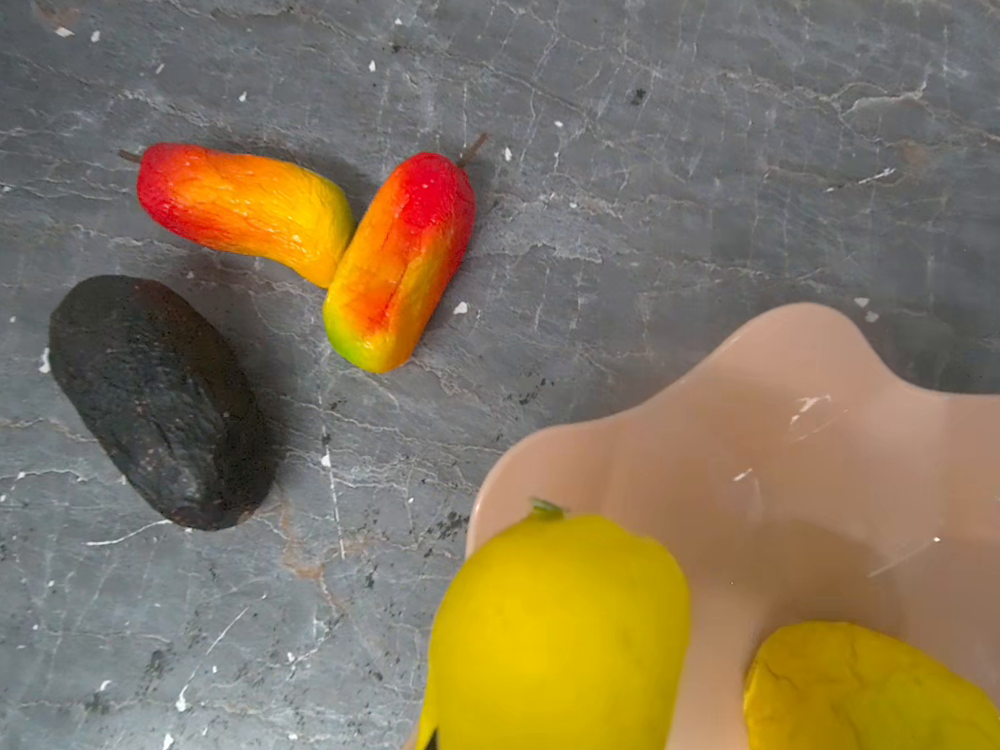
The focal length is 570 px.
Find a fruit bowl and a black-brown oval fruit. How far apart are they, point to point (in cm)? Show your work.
Fruit bowl: pixel (834, 492), depth ≈ 19.4 cm
Black-brown oval fruit: pixel (145, 366), depth ≈ 18.3 cm
Offset across the image ≈ 23.1 cm
Depth offset = 19.4 − 18.3 = 1.1 cm
Distance = √(offset across the image² + depth offset²) = √(23.1² + 1.1²) = 23.1 cm
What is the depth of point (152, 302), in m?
0.194
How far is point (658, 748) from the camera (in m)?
0.068
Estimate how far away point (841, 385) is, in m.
0.175
